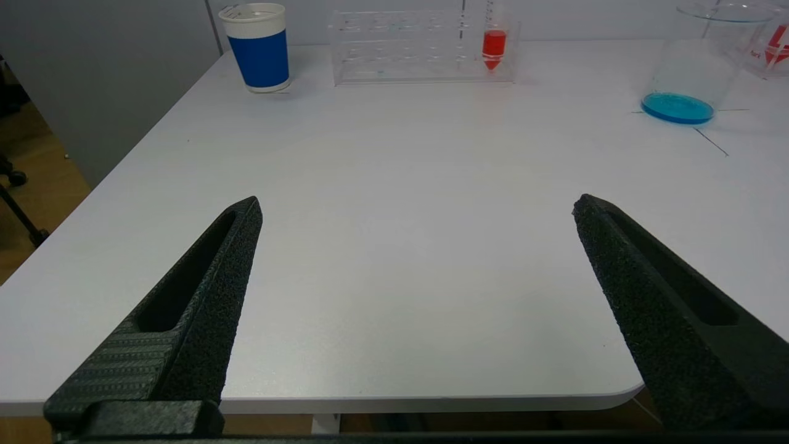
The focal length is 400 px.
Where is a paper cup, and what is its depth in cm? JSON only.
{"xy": [256, 31], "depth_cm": 46.2}
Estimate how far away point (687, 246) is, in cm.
29.1
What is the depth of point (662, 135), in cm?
41.1
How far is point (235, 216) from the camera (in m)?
0.109
